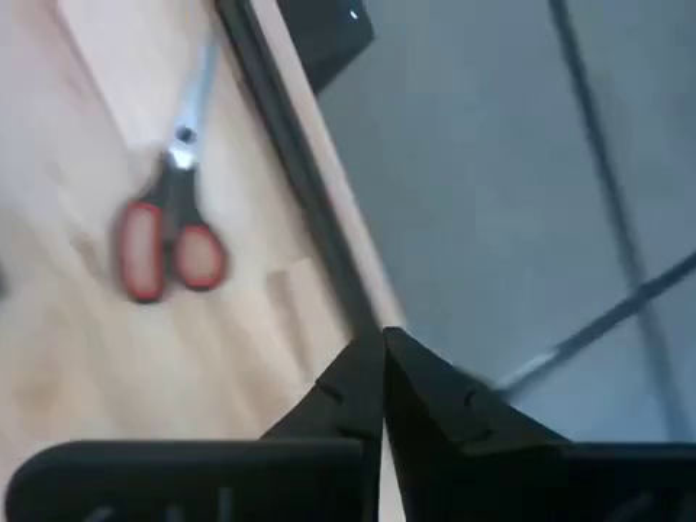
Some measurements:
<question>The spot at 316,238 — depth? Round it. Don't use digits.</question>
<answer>Thirty-six centimetres</answer>
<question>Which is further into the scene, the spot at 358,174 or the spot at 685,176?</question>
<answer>The spot at 685,176</answer>
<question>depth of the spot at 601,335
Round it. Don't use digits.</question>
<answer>One hundred seventy-three centimetres</answer>
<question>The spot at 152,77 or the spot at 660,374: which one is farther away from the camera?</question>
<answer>The spot at 660,374</answer>
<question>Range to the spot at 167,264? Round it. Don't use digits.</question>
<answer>Thirty-two centimetres</answer>
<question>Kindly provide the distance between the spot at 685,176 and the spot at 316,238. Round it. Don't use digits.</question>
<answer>Two hundred nine centimetres</answer>
